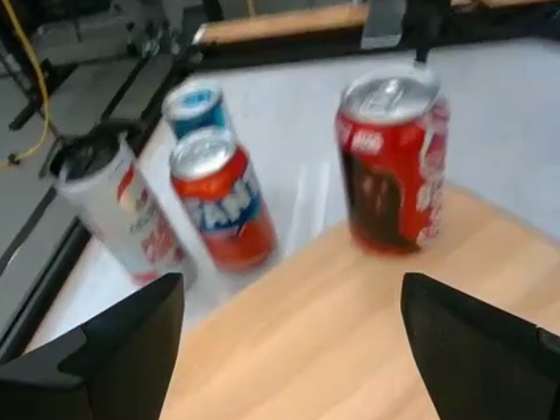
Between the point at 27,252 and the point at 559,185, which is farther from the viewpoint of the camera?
the point at 27,252

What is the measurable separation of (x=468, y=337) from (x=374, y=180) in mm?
187

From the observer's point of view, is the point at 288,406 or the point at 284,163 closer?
the point at 288,406

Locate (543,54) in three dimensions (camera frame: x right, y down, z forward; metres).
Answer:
(0.308, -0.182, 0.523)

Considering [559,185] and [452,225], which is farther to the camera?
[559,185]

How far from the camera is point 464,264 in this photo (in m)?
0.303

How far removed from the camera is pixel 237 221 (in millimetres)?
338

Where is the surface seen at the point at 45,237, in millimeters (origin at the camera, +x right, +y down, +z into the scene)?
(-1051, 122, 1841)

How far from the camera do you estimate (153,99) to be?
626 millimetres

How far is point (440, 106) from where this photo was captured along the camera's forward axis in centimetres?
24.7

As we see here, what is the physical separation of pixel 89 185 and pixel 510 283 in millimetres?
286

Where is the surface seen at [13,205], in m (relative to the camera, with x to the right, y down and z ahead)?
(-1.344, -0.023, 2.062)

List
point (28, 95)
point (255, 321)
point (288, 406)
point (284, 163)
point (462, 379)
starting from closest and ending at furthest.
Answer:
point (462, 379), point (288, 406), point (255, 321), point (284, 163), point (28, 95)

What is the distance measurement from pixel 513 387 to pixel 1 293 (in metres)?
2.014

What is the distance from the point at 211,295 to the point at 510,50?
1.530 feet

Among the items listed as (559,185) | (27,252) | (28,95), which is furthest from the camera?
(28,95)

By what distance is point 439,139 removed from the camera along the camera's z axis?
0.248m

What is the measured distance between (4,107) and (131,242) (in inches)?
125.90

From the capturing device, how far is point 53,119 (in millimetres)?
2540

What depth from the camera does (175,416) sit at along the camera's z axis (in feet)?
0.876

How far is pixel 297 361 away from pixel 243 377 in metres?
0.037

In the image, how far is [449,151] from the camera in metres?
0.446

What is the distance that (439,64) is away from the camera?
554 mm
